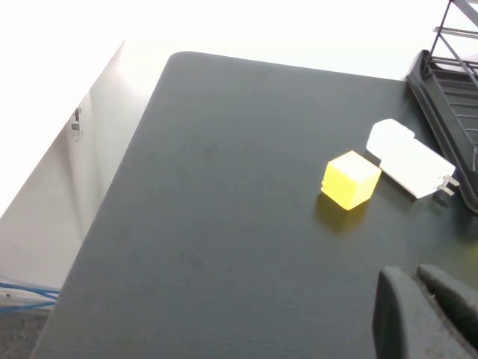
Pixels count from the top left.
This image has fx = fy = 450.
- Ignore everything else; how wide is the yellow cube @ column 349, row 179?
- roughly 5.3 cm
